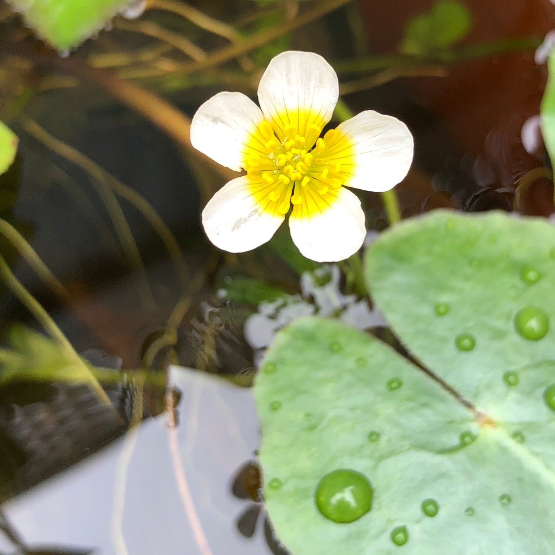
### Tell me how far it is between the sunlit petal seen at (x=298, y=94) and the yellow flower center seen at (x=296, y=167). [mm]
About 6 millimeters.

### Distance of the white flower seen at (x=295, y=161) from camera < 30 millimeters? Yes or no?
No.

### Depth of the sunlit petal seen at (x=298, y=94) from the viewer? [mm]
Estimated at 59 millimeters.

